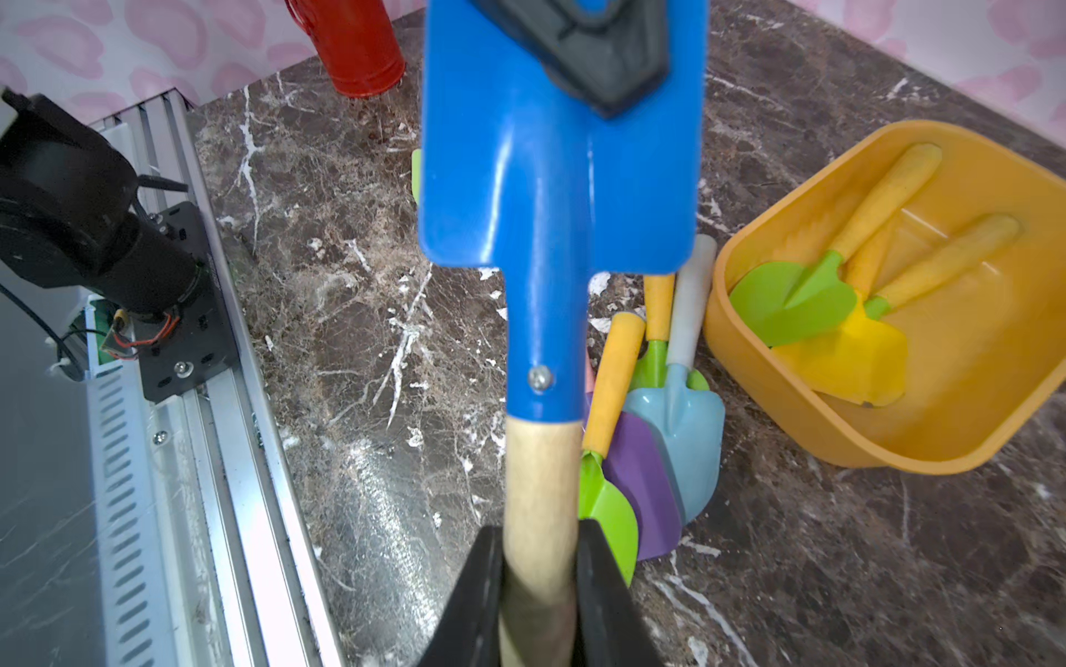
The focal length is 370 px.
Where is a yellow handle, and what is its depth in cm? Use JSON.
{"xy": [627, 325], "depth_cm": 27.1}
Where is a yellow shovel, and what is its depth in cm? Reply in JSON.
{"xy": [849, 362], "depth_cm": 25.1}
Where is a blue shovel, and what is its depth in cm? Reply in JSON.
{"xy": [560, 193], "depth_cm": 8.2}
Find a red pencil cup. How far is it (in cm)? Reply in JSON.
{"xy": [346, 26], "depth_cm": 39.2}
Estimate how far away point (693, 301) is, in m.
0.269
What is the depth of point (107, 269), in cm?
26.8
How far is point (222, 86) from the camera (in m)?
0.504
